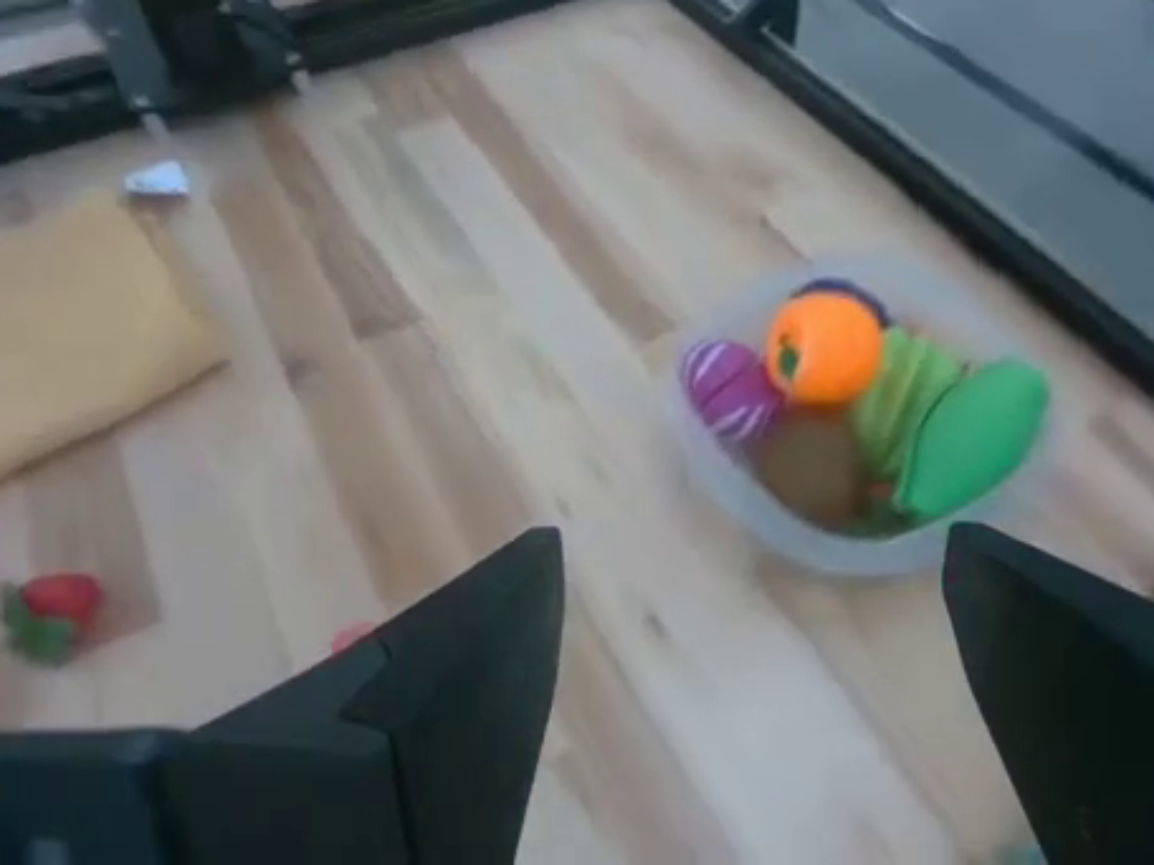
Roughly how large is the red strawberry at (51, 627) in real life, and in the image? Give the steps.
Real size: about 3.8 cm
Edges: (51, 575), (51, 663)
Size in pixels = 663 - 575 = 88 px
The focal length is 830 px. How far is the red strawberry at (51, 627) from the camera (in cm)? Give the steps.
Depth = focal length * real size / size in pixels = 830 * 3.8 / 88 = 35.8 cm
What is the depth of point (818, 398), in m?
0.38
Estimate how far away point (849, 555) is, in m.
0.34
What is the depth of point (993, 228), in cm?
51.9
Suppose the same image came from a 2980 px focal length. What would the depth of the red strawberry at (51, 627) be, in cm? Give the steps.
Depth = focal length * real size / size in pixels = 2980 * 3.8 / 88 = 128.7 cm
